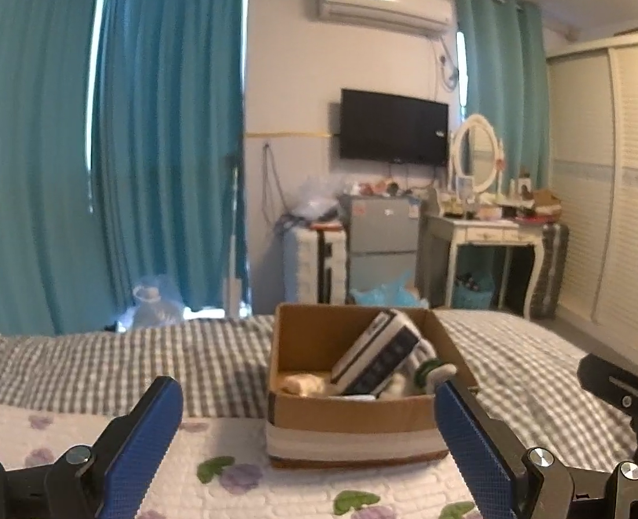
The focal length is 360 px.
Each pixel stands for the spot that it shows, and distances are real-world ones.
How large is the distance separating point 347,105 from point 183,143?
100.9 cm

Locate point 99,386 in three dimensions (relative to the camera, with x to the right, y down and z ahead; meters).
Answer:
(-0.328, 0.184, 0.435)

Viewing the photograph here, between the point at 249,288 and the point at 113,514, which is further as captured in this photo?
the point at 249,288

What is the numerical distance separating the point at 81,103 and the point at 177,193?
84.8cm

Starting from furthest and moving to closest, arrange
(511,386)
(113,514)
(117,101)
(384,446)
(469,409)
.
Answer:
1. (117,101)
2. (511,386)
3. (384,446)
4. (469,409)
5. (113,514)

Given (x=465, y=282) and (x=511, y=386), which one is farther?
(x=465, y=282)

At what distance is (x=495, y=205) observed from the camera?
2.138 m

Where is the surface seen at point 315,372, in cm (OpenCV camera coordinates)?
(-0.4, 16.6, 51.0)

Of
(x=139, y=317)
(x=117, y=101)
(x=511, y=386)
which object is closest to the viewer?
(x=511, y=386)

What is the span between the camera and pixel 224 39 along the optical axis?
1.888 m

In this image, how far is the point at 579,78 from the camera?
1865mm

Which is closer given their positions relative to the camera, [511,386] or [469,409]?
[469,409]

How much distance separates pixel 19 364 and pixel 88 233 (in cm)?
158.1

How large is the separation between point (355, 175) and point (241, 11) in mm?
1327

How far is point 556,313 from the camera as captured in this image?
2231 millimetres

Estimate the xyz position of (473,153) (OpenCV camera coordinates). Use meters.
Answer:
(1.056, -0.733, 2.211)

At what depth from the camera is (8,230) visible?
1.001 m

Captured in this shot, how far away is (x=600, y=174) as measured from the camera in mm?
1859

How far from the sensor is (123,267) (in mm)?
2036

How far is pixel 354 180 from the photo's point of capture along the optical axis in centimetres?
216.7

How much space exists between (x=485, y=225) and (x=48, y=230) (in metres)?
2.313

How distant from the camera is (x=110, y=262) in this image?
1.990 m

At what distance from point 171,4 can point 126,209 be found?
140.3 centimetres
